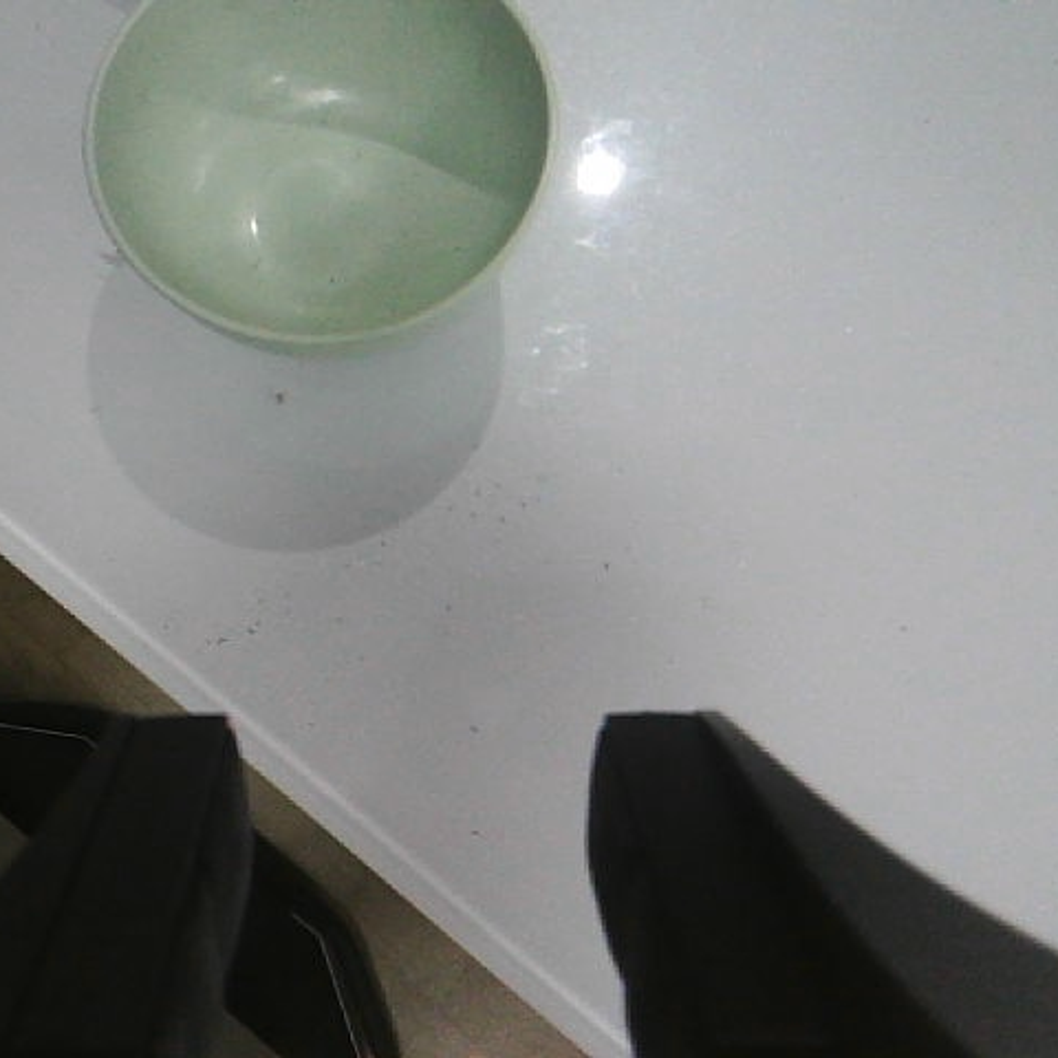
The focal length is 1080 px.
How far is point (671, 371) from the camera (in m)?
0.359
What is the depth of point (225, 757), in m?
0.105
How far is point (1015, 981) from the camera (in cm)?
7.0
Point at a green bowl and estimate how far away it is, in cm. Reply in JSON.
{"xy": [314, 166], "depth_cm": 38.0}
